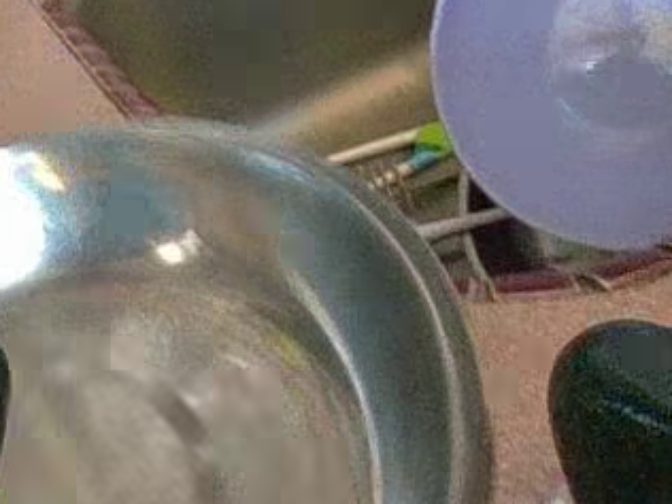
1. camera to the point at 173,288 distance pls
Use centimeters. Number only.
19.4
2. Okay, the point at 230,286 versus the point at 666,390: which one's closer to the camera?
point at 666,390
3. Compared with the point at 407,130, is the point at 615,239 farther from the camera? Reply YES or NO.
NO
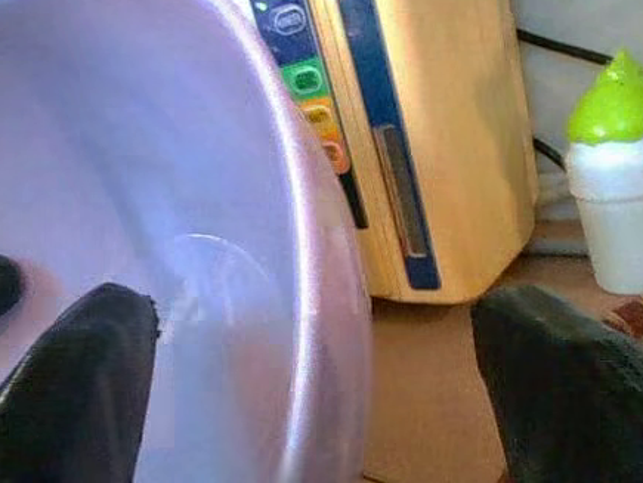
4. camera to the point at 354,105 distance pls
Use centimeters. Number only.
29.0
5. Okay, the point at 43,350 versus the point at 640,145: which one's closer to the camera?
point at 43,350
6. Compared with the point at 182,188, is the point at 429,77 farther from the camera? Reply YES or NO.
YES
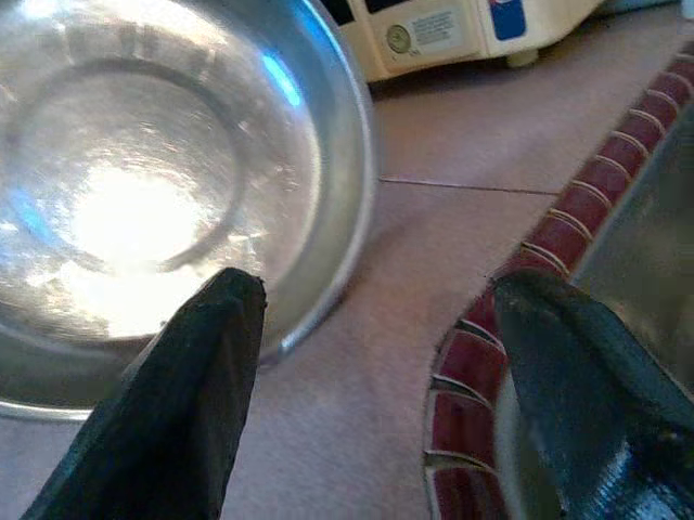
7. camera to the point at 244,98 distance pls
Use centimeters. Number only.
15.7
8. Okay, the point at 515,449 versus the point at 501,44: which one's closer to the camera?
point at 515,449
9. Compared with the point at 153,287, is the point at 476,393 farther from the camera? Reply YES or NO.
NO
